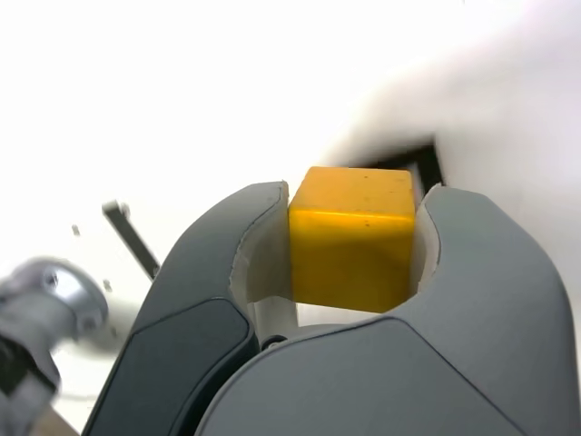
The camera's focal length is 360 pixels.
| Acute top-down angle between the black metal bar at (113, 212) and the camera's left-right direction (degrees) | 65 |
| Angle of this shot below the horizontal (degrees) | 61 |
